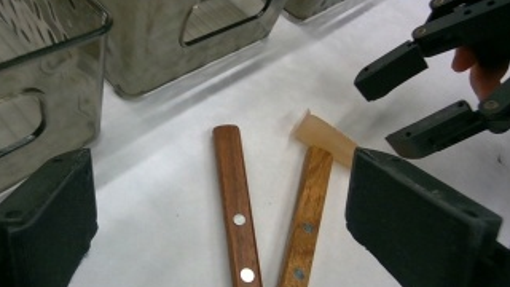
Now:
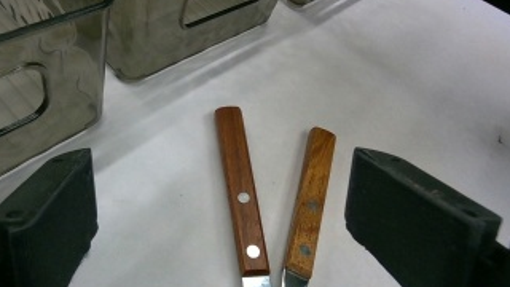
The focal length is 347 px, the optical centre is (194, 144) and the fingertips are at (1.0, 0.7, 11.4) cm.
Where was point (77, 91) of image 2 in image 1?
[75, 111]
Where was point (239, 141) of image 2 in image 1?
[236, 160]
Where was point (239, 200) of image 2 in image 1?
[235, 222]
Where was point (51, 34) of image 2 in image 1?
[51, 58]
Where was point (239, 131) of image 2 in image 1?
[237, 150]
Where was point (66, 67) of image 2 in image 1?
[65, 89]
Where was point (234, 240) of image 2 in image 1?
[229, 260]
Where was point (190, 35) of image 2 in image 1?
[190, 52]
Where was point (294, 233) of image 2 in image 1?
[288, 255]
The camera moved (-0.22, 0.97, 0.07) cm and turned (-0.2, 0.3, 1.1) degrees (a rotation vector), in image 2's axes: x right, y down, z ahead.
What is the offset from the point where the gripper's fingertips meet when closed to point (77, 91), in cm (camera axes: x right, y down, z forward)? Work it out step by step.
In image 1: (75, 111)
Lens distortion: small
Without the rotation = (75, 111) rotated by (0.2, -0.3, -1.1) degrees = (72, 112)
Parallax in y = 112 − 91 = 21 px
Pixels from centre = 112 − 144 = -32 px
Depth = (focal length × move down − pixels from centre × move ahead) ÷ parallax = (347 × 0.97 − (-32) × 0.07) ÷ 21 = (336.59 − (-2.24)) ÷ 21 = 338.83 ÷ 21 = 16.1 cm
Right of the camera = (x − centre x) × depth ÷ focal length = (77 − 194) × 16.1 ÷ 347 = -5.4 cm
Down from the camera = (y − centre y) × depth ÷ focal length = (91 − 144) × 16.1 ÷ 347 = -2.5 cm
From the fingertips = (right, down, depth) − fingertips = (-5.4, -2.5, 16.1) − (1.0, 0.7, 11.4) = (-6.4, -3.2, 4.7) cm
Between the fingers? no
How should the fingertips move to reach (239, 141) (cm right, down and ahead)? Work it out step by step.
In image 1: (236, 160)
Lens distortion: small
Without the rotation = (236, 160) rotated by (0.2, -0.3, -1.1) degrees = (234, 158)
Parallax in y = 158 − 141 = 17 px
Pixels from centre = 158 − 144 = 14 px
Depth = (focal length × move down − pixels from centre × move ahead) ÷ parallax = (347 × 0.97 − 14 × 0.07) ÷ 17 = (336.59 − 0.98) ÷ 17 = 335.61 ÷ 17 = 19.7 cm
Right of the camera = (x − centre x) × depth ÷ focal length = (239 − 194) × 19.7 ÷ 347 = 2.6 cm
Down from the camera = (y − centre y) × depth ÷ focal length = (141 − 144) × 19.7 ÷ 347 = -0.2 cm
From the fingertips = (right, down, depth) − fingertips = (2.6, -0.2, 19.7) − (1.0, 0.7, 11.4) = (1.6, -0.9, 8.3) cm
Between the fingers? no
